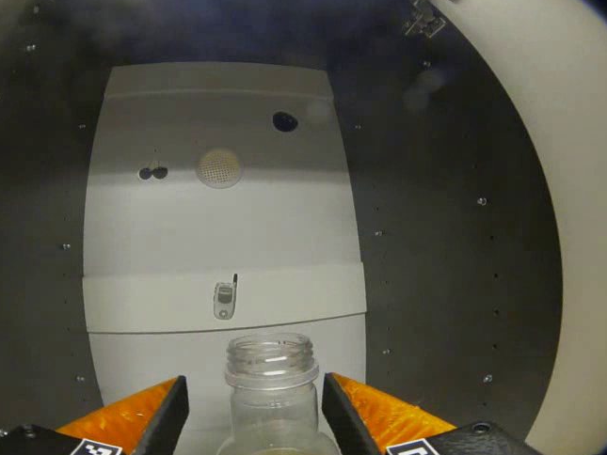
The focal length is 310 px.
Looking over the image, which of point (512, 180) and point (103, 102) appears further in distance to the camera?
point (103, 102)

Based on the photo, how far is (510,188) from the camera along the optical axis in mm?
169

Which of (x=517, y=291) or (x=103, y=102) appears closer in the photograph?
(x=517, y=291)

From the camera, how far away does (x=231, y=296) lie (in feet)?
1.008

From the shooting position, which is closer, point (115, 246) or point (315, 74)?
point (115, 246)

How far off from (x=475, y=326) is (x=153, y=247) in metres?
0.318

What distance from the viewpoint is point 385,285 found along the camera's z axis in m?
0.322

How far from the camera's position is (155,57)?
1.074 feet

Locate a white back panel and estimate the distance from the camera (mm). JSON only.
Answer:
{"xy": [225, 214], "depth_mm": 327}

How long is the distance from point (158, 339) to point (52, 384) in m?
0.135

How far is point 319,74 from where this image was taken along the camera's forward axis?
0.424 meters

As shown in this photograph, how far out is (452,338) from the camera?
0.219m

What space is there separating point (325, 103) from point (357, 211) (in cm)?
19.1

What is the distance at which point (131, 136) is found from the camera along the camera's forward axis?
310 mm

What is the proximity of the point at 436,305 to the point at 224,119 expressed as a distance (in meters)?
0.340

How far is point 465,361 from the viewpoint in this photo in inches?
7.86

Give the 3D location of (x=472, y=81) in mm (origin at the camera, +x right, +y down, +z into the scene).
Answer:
(134, -129, 179)

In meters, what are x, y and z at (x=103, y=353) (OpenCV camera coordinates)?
(-0.214, 0.154, 0.246)
